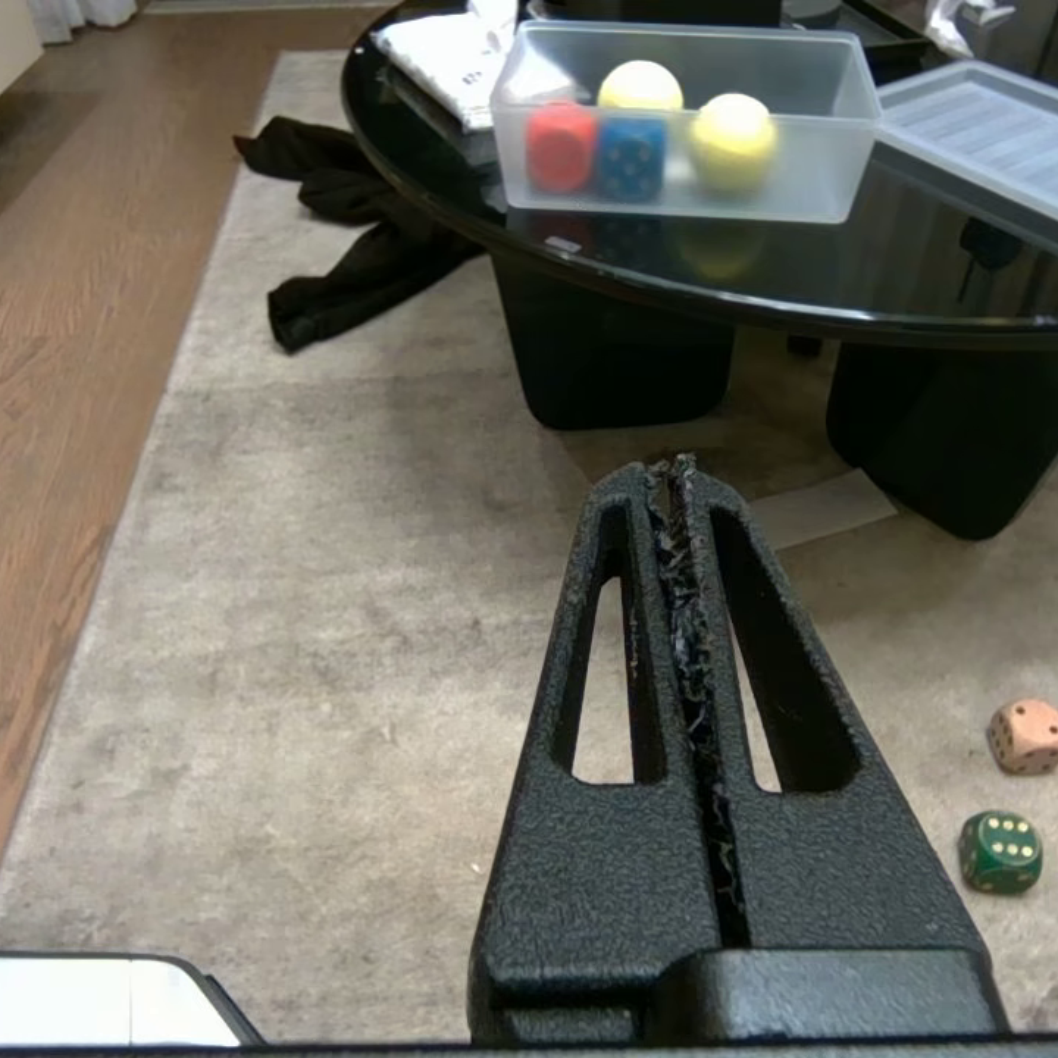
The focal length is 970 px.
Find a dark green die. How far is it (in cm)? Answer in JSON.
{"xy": [999, 854], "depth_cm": 71.6}
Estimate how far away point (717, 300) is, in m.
0.592
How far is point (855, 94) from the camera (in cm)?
66.7
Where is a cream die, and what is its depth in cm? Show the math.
Location: (1026, 738)
Opposite edges: (1021, 699), (1036, 775)
Span in pixels = √((1036 - 1021)² + (775 - 699)²) = 77 px
Actual span ≈ 6.6 cm
Distance = focal length · actual span / span in pixels = 970 · 6.6 / 77 = 83.1 cm
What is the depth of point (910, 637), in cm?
92.6
